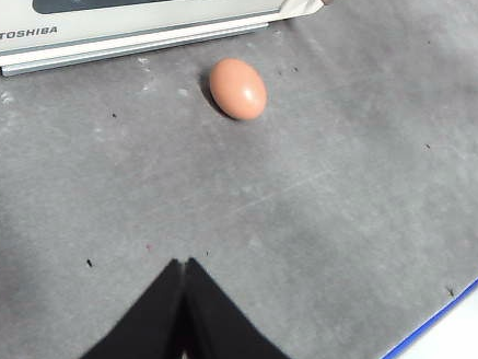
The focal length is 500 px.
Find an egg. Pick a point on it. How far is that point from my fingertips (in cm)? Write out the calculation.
Where the fingertips would meet: pixel (188, 272), depth ≈ 12.3 cm
Egg: pixel (237, 89), depth ≈ 42.9 cm
Forward = object depth - fingertip depth = 42.9 - 12.3 = 30.6 cm
Right of the fingertips ≈ 4.5 cm
Down from the fingertips ≈ -8.5 cm
Distance = sqrt(forward^2 + right^2 + down^2) = sqrt(30.6^2 + 4.5^2 + (-8.5)^2) = 32.1 cm
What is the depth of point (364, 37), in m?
0.60
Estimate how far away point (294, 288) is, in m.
0.38
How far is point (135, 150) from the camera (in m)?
0.39
